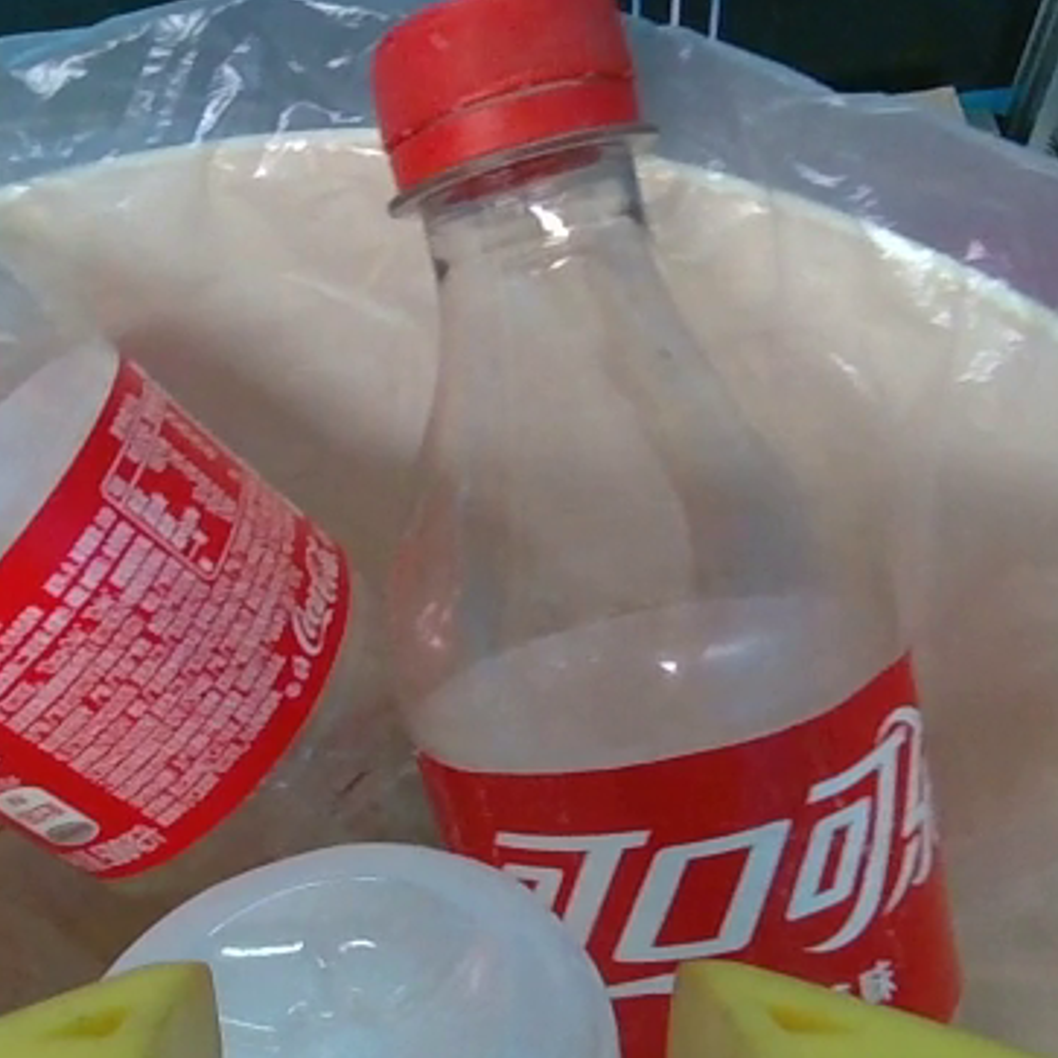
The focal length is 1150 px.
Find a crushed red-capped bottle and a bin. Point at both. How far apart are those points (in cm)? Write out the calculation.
Crushed red-capped bottle: pixel (651, 657), depth ≈ 12.4 cm
Bin: pixel (989, 339), depth ≈ 12.6 cm
Gap across the image ≈ 5.2 cm
Depth gap = 12.6 - 12.4 = 0.2 cm
Total distance = sqrt(gap across the image^2 + depth gap^2) = sqrt(5.2^2 + 0.2^2) = 5.2 cm
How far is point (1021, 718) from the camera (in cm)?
15.2
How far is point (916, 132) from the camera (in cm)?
12.4
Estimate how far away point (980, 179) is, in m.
0.121
